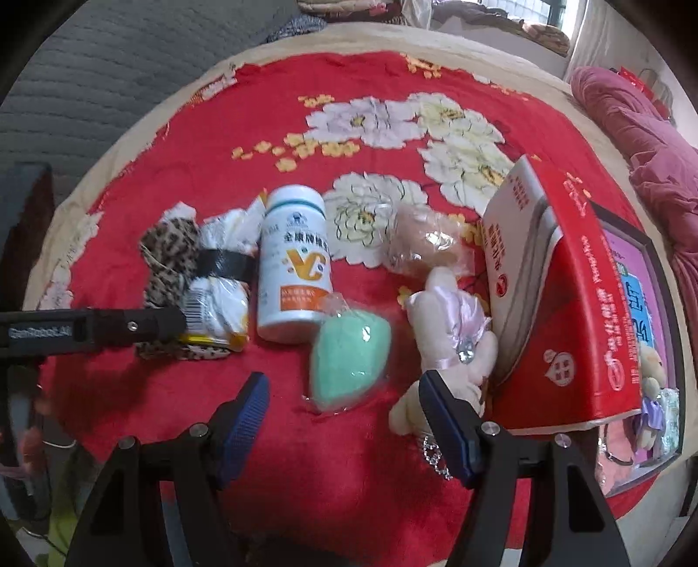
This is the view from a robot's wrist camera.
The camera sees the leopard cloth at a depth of 15.0 centimetres.
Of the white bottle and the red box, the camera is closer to the red box.
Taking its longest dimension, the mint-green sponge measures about 5.7 centimetres.
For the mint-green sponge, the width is 4.0 centimetres.
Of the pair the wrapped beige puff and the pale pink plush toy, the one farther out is the wrapped beige puff.
